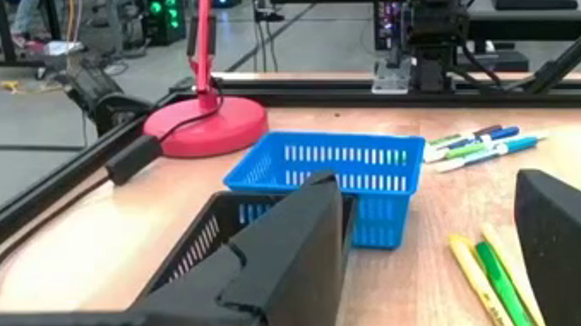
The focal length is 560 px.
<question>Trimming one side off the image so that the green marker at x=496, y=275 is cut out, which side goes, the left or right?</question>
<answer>Right</answer>
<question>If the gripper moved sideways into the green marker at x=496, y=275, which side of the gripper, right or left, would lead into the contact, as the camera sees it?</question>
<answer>Right</answer>
